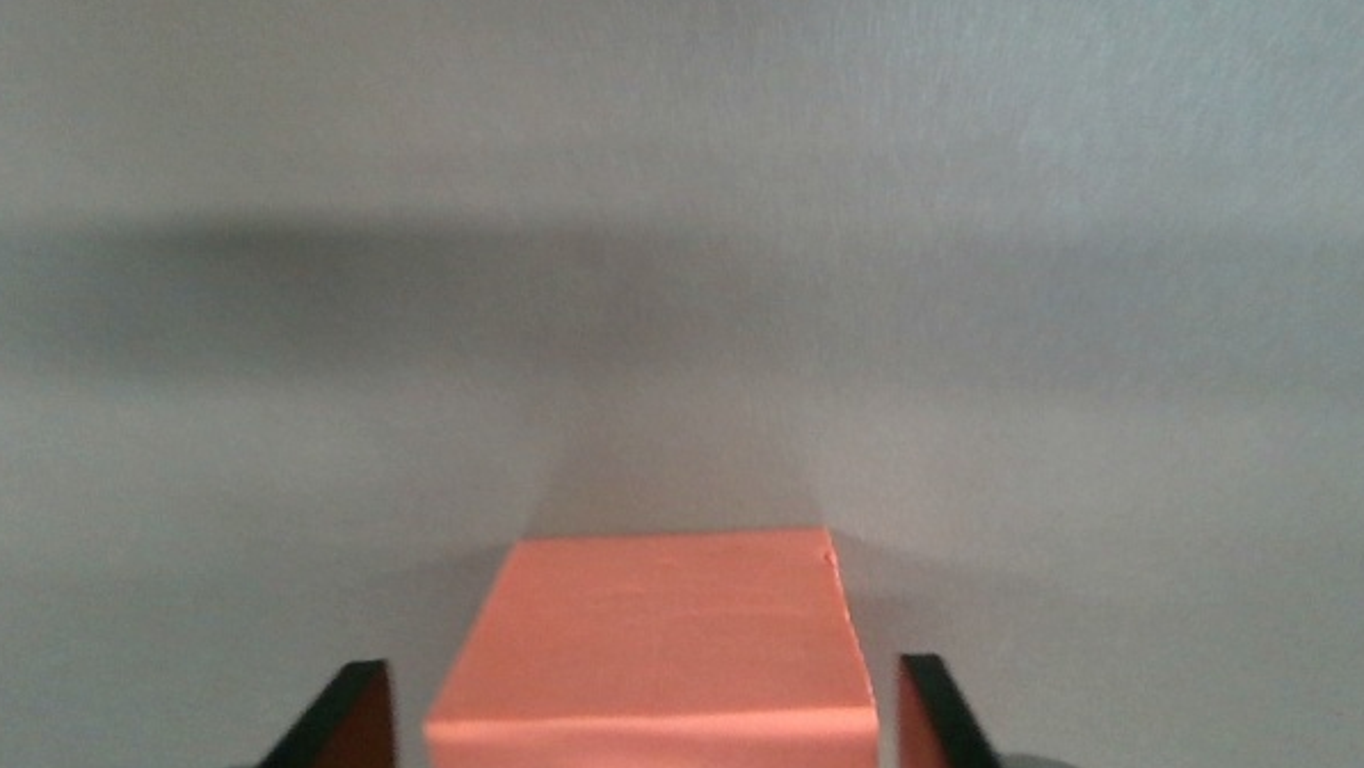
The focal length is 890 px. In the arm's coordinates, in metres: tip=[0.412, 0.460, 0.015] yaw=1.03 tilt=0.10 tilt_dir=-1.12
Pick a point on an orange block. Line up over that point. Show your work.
Orange block: at (654, 716)
Going straight down, the gripper lands at: (646, 675)
Error right in the picture ~ 0.007 m
Error up in the picture ~ 0.020 m, ignoring height (the point only appears below the landing spot because of the viewpoint)
Picture right, in the arm's axes = (cos(yaw), sin(yaw)) = (cos(1.03), sin(1.03)) = (0.515, 0.857)
Picture up, in the arm's axes = (-sin(yaw), cos(yaw)) = (-0.857, 0.515)
Move = error right * picture right + error up * picture up = 0.007 * (0.515, 0.857) + 0.020 * (-0.857, 0.515) = (-0.014, 0.016) m
New position = tip + move = (0.412, 0.460) + (-0.014, 0.016) = (0.398, 0.476) m
Distance to move = sqrt((-0.014)**2 + 0.016**2) = 0.021 m
Lined up to begin with (within 0.02 m)? 0.021 >= 0.02, so no
